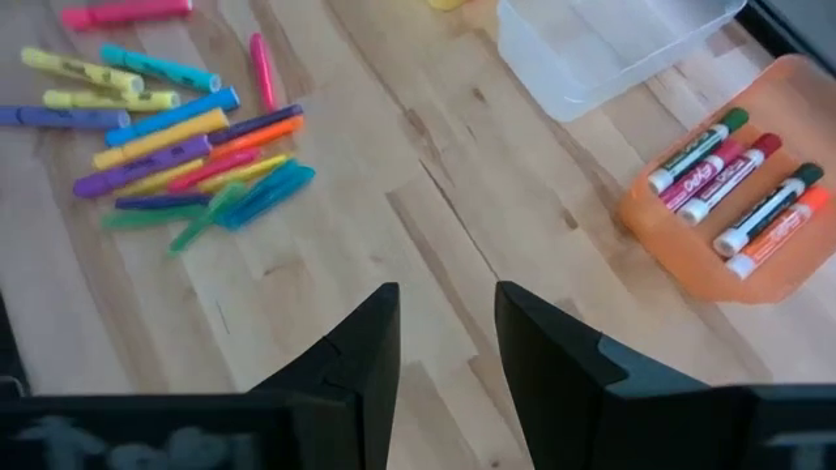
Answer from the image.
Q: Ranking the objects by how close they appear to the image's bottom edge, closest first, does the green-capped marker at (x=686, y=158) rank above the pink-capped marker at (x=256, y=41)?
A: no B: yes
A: B
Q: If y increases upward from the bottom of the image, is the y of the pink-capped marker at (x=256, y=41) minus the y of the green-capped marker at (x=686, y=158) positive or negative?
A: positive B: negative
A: A
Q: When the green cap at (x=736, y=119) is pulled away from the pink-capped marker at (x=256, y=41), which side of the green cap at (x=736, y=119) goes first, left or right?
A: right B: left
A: A
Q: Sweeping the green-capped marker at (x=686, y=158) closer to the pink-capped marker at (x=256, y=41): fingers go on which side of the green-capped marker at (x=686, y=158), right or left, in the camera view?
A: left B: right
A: B
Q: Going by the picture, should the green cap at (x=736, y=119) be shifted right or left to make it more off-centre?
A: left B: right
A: B
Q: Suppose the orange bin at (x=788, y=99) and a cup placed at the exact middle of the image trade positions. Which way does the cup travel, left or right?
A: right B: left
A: A
